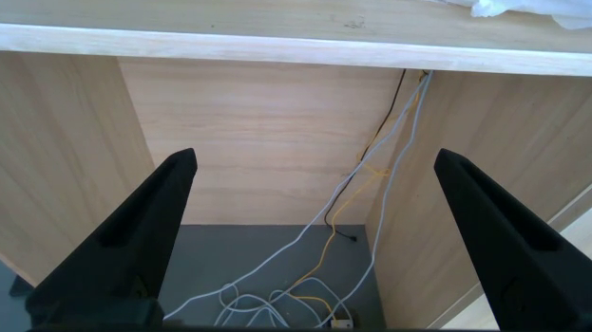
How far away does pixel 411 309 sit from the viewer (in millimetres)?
832

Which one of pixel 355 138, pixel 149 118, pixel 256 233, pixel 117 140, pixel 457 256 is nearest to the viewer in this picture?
pixel 457 256

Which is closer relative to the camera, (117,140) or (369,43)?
(369,43)

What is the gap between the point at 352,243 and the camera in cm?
114.1

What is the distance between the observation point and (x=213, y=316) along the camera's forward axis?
3.179ft

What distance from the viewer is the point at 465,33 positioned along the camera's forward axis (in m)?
0.244

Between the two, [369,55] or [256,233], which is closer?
[369,55]

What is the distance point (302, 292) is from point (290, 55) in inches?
37.11

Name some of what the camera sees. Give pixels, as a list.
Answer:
- cables (381, 214)
- bag (533, 4)

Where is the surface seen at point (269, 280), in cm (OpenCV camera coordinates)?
(-8.9, 38.6, 104.7)

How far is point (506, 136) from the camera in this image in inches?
20.37

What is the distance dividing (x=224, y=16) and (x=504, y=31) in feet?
0.722

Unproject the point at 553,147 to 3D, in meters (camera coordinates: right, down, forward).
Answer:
(0.358, -0.026, 0.434)

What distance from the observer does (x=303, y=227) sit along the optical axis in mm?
1179

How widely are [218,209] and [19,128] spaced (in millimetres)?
717

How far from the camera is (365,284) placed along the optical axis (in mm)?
1062

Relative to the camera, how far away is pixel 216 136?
0.874 meters

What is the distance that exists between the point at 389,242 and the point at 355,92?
1.585 ft
